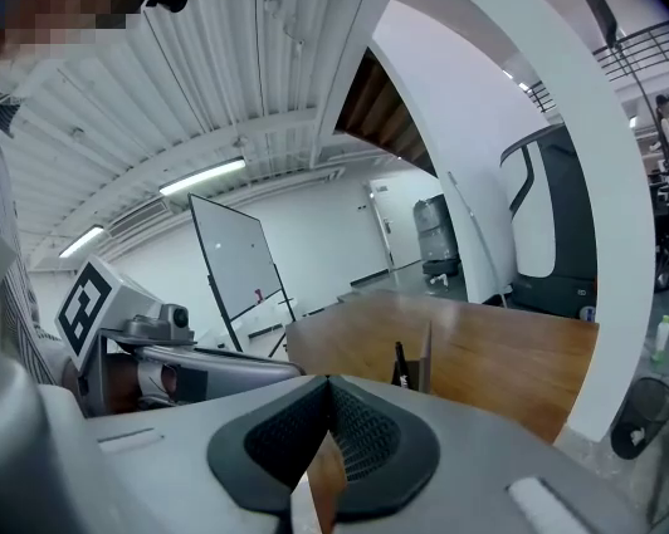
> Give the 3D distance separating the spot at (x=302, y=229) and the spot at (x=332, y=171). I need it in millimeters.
Roughly 1248 mm.
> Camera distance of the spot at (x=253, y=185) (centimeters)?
Roughly 314.5 cm.
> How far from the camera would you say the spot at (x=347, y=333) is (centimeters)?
Roughly 67.5 cm.
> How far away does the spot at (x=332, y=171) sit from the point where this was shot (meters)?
Roughly 3.397 m.
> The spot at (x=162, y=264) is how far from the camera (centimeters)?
Roughly 294.4 cm.
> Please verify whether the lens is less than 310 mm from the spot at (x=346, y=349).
No.
